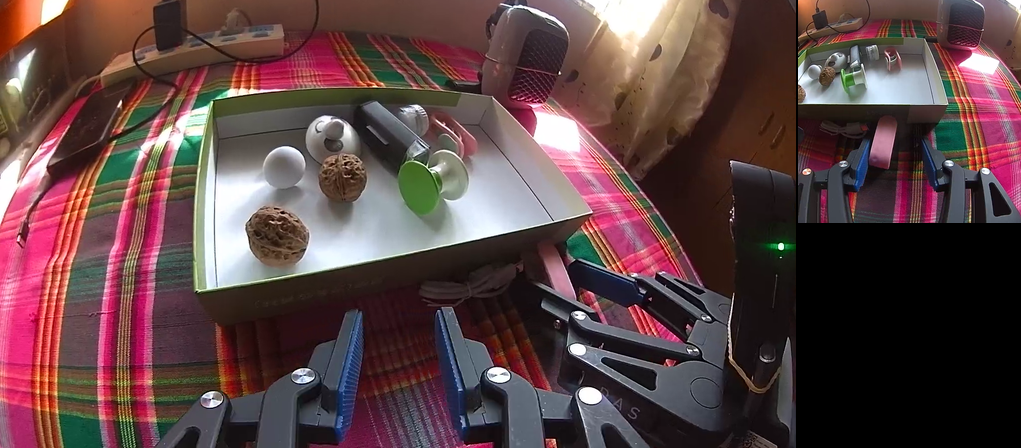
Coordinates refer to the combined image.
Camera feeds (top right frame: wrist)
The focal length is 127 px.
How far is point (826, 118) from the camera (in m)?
0.134
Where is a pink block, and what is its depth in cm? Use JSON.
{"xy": [883, 144], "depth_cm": 10.2}
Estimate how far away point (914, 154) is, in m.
0.119
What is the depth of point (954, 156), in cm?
11.5
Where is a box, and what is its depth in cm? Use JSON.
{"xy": [858, 111], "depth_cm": 11.9}
